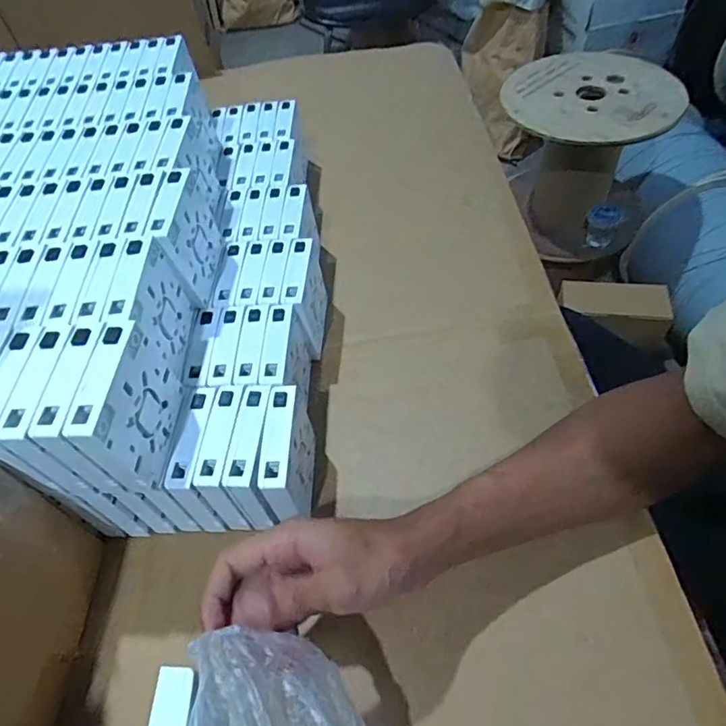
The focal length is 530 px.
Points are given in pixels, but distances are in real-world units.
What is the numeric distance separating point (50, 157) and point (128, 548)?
35.8 cm

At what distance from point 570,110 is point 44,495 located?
1.088 metres

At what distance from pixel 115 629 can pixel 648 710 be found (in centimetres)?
37.5

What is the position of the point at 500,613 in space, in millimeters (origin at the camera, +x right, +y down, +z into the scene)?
(98, 179, 380)

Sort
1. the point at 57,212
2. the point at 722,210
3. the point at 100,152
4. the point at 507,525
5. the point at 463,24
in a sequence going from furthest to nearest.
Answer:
the point at 463,24 > the point at 722,210 > the point at 100,152 > the point at 57,212 > the point at 507,525

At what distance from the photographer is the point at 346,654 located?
1.218 ft

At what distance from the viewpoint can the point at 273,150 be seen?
0.613 metres

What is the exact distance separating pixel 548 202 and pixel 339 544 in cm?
111.1

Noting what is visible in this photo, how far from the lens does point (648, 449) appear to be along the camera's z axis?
14.76 inches

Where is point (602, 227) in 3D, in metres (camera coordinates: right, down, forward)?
(0.515, -0.292, 1.143)

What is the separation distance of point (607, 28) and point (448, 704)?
1.928 metres

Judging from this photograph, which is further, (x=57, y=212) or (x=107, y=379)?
(x=57, y=212)

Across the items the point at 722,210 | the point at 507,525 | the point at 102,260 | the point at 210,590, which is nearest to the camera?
the point at 210,590

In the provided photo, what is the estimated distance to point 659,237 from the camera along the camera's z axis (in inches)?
52.88

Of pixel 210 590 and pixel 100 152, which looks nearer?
pixel 210 590

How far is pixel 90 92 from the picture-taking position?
55.3 centimetres

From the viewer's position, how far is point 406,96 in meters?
0.862

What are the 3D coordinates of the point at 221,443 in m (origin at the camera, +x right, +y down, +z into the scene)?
(-0.104, 0.059, 0.390)

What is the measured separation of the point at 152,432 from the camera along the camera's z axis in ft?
1.214

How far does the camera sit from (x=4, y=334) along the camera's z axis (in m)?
0.356

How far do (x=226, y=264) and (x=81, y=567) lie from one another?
0.283 meters

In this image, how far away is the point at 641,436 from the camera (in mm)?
371

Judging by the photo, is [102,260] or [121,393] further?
[102,260]
